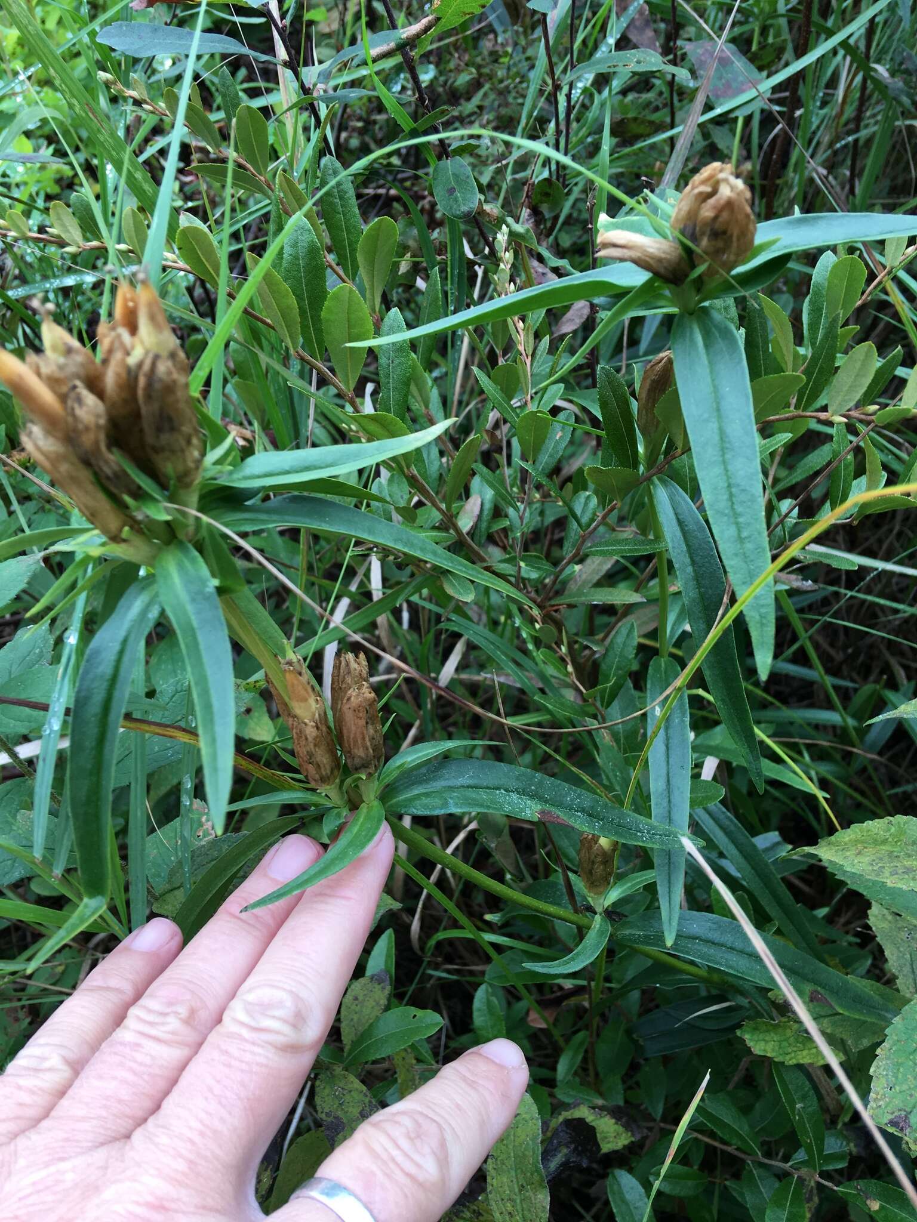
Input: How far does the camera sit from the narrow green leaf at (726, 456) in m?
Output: 0.247m.
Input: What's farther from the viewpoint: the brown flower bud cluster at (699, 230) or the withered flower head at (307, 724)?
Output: The withered flower head.
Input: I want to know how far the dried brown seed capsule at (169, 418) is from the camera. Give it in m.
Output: 0.232m.
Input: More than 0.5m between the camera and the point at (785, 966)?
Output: No.
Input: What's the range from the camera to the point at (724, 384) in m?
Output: 0.251m.
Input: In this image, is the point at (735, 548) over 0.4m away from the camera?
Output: No.
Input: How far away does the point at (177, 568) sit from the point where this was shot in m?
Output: 0.244m.
